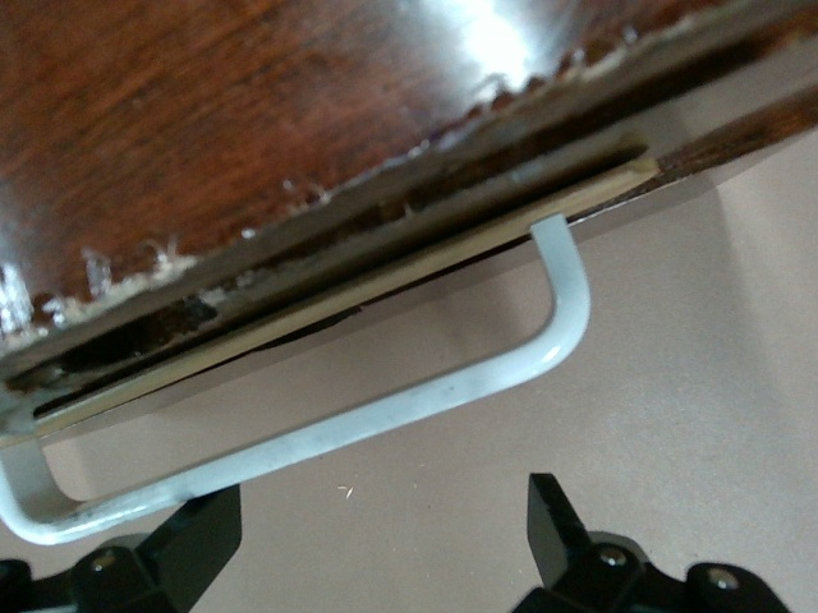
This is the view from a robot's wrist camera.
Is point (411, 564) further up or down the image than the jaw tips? Down.
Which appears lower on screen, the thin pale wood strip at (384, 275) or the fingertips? The fingertips.
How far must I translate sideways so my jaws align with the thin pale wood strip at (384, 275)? Right by 0.4cm.
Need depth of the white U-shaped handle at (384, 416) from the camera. 11.5cm.
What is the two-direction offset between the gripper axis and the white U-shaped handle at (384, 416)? Right by 0.4cm, up by 4.2cm.
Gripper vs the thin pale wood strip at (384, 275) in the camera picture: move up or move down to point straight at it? Up.
